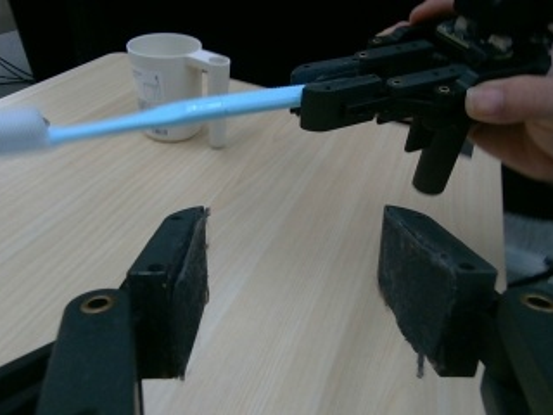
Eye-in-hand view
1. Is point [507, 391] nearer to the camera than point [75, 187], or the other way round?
point [507, 391]
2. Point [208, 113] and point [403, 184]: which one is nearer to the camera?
point [208, 113]
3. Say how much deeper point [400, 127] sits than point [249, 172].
~10.9 cm
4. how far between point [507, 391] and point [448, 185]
~38.4 cm
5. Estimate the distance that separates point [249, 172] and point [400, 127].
~23.2 cm
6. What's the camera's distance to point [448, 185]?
~41.3 cm
